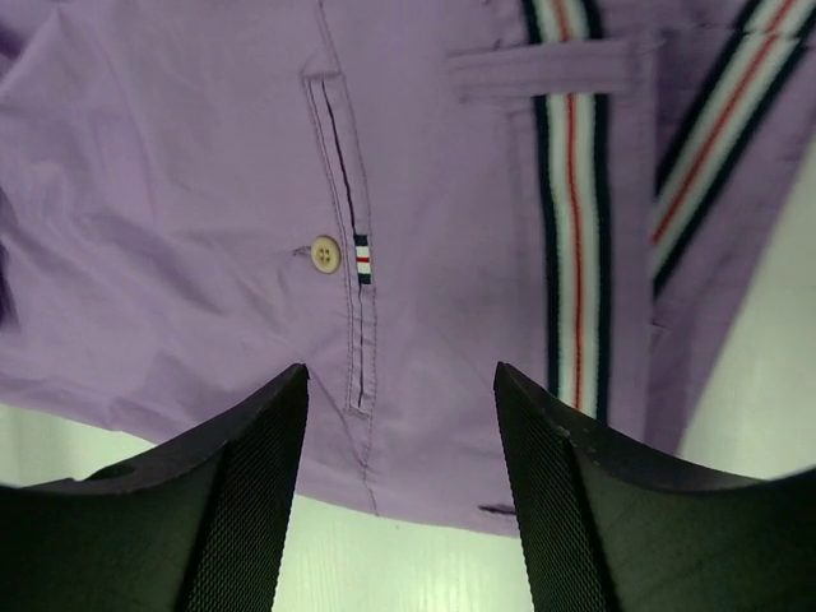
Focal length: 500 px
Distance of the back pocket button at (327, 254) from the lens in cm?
20.7
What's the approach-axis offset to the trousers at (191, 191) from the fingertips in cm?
10.6
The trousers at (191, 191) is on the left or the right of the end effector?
left
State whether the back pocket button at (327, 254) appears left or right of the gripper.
left
